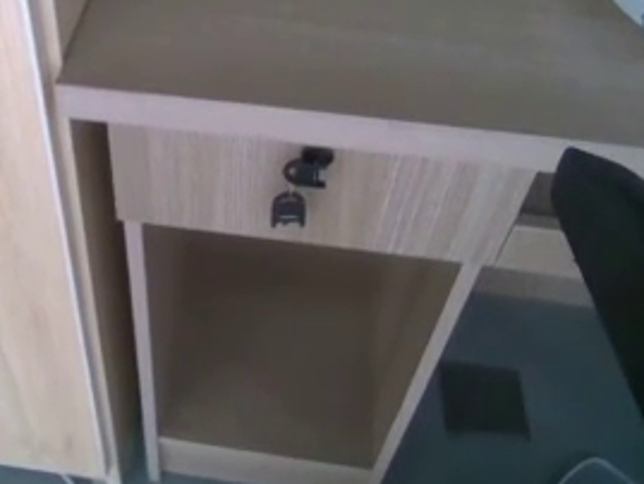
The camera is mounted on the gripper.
camera to the spot at (185, 324) distance pls
Measure in mm.

991mm

How far away from the viewer does the spot at (590, 372) sit? Measure in mm.

1154mm

Can you tell how far the spot at (283, 458) is from the camera? Measure in mm.

925mm

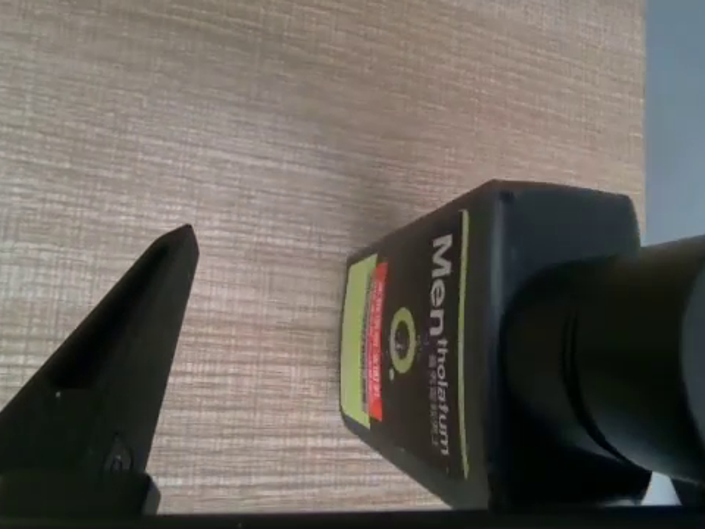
camera to the spot at (210, 356) distance pls
Measure in mm.

168mm

How far away from the viewer does the spot at (66, 85) sit? Measure in mm.

160mm

Can you tell how far the spot at (141, 353) is from the camera? Measure in mm.

91mm

